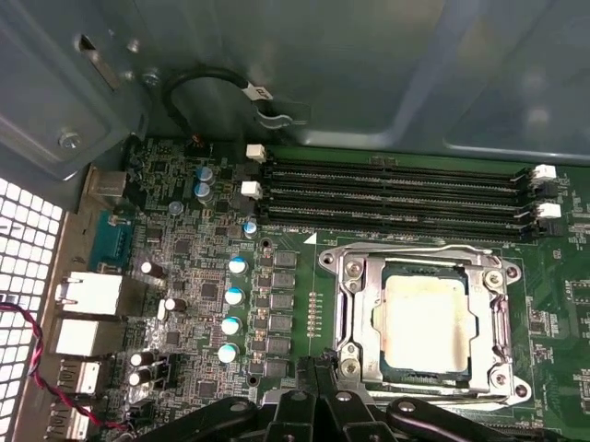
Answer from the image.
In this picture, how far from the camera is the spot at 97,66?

12.4 cm.

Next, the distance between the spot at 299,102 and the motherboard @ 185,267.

10.0 cm.

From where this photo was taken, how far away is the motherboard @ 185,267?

18.8 cm.

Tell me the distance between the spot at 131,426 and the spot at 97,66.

14.3 cm.

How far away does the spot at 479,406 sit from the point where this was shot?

16.8 cm.

